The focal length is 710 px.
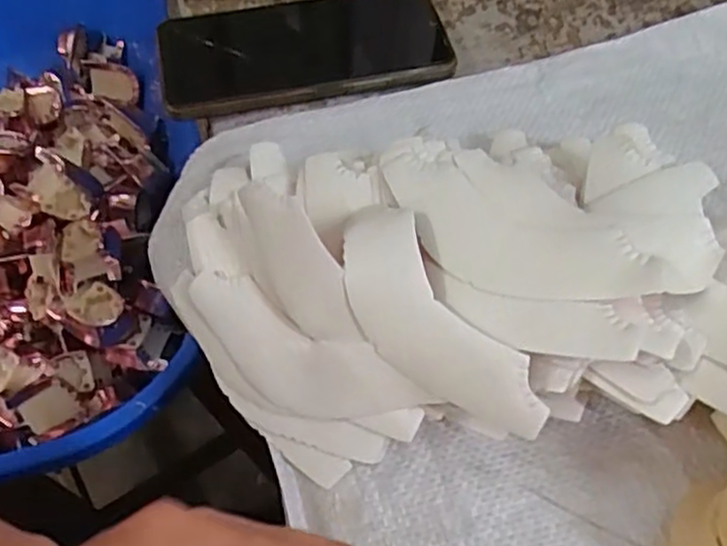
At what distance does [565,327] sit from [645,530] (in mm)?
88

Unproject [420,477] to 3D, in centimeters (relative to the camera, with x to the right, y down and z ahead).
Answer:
(2.2, 8.0, 27.7)

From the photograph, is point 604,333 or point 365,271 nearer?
point 604,333

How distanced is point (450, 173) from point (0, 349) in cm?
35.0

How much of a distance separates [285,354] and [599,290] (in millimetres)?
125

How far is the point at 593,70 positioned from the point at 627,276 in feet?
0.64

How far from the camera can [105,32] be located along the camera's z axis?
28.68 inches

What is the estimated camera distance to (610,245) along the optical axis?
0.26m

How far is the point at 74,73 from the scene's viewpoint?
734 mm

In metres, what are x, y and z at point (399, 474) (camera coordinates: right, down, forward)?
(0.014, 0.079, 0.278)

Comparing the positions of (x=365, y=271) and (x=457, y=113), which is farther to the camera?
(x=457, y=113)

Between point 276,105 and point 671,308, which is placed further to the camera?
point 276,105

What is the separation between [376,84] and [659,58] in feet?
0.53

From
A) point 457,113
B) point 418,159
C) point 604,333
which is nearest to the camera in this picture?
point 604,333

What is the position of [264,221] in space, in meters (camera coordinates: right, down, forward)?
(-0.040, -0.021, 0.285)

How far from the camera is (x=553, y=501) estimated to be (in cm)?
27.2

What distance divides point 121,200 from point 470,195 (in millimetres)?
339

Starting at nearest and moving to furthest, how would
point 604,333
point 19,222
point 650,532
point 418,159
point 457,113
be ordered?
point 604,333 → point 650,532 → point 418,159 → point 457,113 → point 19,222

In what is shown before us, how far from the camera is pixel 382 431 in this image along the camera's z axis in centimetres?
27.7

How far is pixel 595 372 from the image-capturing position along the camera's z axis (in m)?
0.26

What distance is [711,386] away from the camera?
0.807 feet

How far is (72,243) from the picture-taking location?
1.580ft

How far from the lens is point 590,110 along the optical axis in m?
0.39
